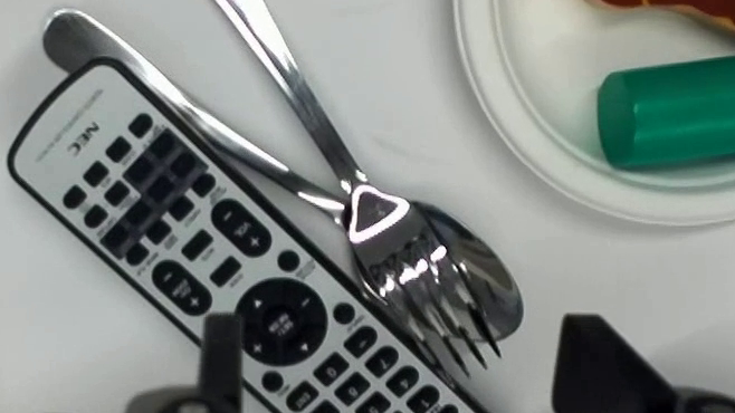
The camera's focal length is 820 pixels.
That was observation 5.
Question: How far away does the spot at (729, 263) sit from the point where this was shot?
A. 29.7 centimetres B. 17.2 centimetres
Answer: A

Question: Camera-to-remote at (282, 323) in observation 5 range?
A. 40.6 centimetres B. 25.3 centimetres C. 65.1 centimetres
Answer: B

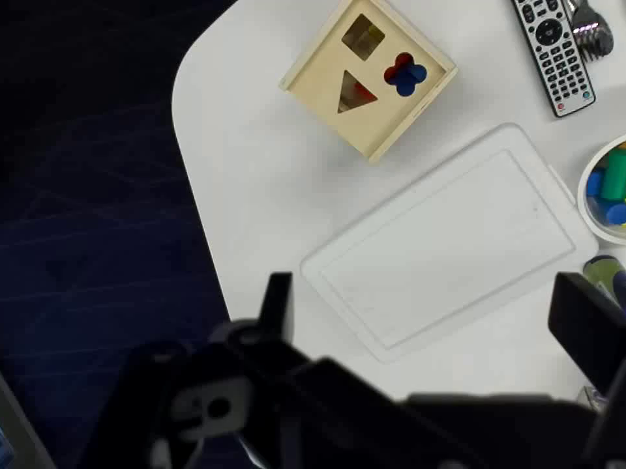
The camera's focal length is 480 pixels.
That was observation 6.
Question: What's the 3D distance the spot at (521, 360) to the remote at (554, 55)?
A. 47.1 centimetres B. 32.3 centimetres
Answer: A

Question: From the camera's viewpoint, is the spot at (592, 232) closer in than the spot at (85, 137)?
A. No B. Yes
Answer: B

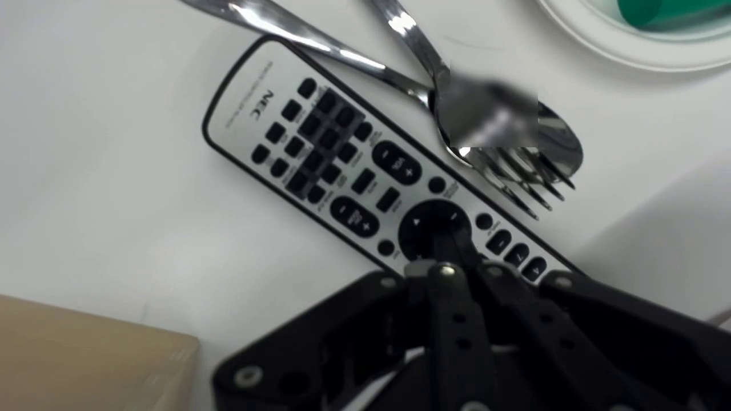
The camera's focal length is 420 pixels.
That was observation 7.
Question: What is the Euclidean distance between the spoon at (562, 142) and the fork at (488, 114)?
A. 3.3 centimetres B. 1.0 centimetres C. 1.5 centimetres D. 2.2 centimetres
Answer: A

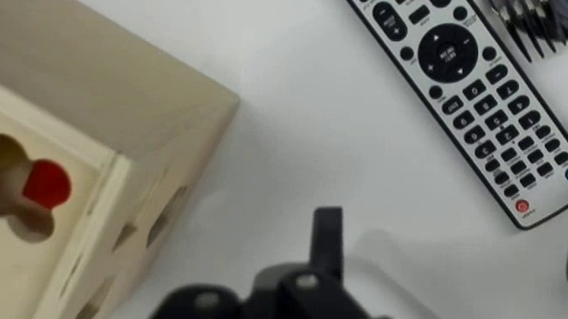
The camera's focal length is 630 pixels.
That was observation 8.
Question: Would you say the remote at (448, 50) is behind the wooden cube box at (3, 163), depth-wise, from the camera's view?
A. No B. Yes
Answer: B

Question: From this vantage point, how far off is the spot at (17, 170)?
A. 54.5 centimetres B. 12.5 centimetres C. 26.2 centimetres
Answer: C

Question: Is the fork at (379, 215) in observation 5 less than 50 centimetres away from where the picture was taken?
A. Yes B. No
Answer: A

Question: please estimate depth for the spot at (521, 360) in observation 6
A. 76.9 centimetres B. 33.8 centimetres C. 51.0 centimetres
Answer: A

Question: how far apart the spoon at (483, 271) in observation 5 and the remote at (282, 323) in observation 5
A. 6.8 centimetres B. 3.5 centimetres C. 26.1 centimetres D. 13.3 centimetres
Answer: A

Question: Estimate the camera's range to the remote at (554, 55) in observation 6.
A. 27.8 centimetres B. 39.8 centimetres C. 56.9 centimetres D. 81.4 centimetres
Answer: C

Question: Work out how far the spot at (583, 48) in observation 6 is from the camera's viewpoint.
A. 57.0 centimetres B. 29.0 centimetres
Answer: A

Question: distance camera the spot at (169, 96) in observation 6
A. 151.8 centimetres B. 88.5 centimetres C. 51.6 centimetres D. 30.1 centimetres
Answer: A

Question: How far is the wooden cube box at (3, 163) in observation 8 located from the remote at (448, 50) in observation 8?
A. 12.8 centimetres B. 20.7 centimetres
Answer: B

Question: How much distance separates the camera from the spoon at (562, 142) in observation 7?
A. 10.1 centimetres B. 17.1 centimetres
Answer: B

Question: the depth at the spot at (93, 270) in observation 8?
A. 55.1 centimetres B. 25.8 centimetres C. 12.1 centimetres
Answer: B

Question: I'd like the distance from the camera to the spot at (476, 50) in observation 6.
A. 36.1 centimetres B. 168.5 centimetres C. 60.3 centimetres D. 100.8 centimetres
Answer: C

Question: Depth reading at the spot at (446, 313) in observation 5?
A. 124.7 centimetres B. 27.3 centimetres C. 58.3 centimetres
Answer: B

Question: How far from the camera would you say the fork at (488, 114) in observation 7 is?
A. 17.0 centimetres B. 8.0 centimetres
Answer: A

